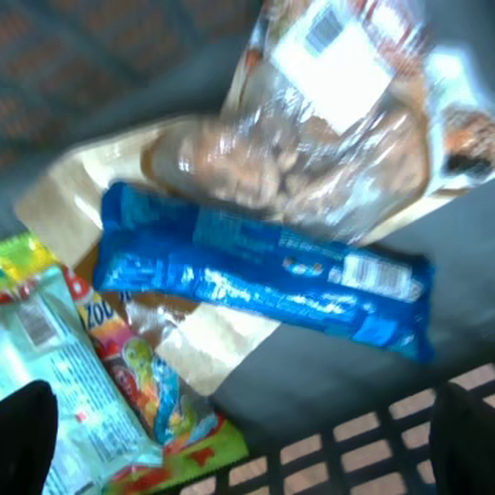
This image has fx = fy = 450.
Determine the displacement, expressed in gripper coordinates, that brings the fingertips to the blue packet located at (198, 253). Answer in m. Left 0.020 metres; down 0.031 metres; forward 0.136 metres.
